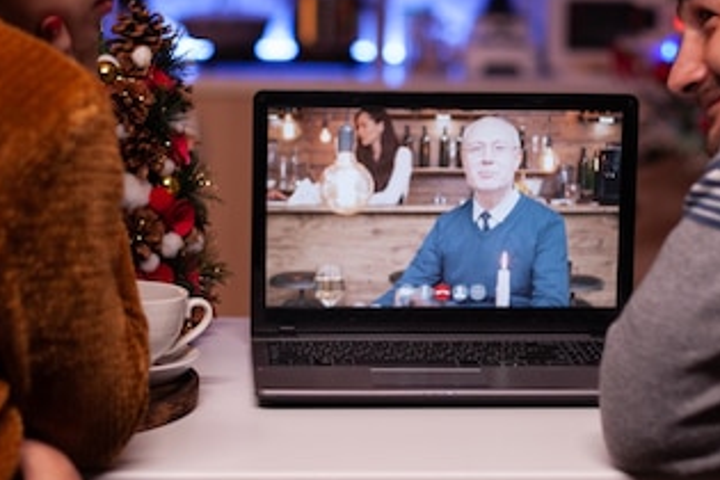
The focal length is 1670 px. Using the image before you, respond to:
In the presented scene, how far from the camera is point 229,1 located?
5939 millimetres

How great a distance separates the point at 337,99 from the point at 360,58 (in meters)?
4.06

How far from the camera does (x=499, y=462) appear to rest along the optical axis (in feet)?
4.38

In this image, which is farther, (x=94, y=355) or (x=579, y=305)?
(x=579, y=305)

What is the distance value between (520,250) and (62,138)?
28.5 inches

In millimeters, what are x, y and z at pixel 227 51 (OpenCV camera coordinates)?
(-428, -609, 5381)

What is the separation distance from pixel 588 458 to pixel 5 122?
1.86 feet

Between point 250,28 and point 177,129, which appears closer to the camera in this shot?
point 177,129

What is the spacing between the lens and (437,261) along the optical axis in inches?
66.2

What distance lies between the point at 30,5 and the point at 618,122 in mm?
703

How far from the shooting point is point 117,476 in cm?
129

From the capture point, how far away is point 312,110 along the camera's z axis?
1.69 meters

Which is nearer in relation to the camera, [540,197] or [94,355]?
[94,355]

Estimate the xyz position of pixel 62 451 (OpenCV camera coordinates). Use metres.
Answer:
(-0.22, 0.16, 1.25)

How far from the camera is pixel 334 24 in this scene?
225 inches

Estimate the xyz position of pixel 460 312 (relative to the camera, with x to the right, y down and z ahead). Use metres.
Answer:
(0.10, 0.07, 1.69)

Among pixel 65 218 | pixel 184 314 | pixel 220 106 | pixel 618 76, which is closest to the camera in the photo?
pixel 65 218

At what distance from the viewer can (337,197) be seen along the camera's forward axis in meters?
1.69

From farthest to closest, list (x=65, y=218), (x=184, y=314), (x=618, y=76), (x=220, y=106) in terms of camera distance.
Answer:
1. (x=618, y=76)
2. (x=220, y=106)
3. (x=184, y=314)
4. (x=65, y=218)

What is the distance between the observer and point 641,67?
5.04 m

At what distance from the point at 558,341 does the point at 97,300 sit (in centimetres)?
66

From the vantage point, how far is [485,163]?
169 centimetres

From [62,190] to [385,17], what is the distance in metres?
4.84
